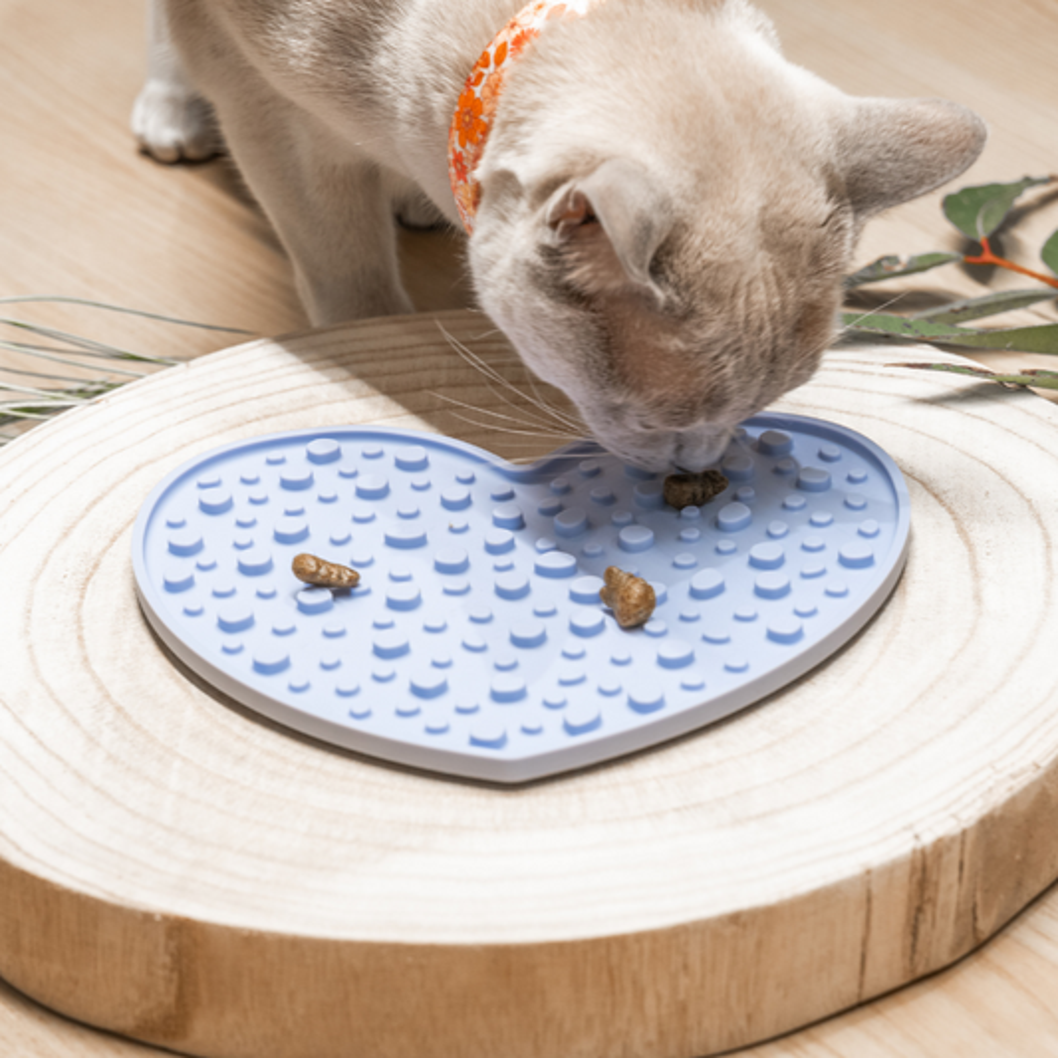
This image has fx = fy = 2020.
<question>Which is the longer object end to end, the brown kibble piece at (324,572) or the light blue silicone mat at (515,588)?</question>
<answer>the light blue silicone mat</answer>
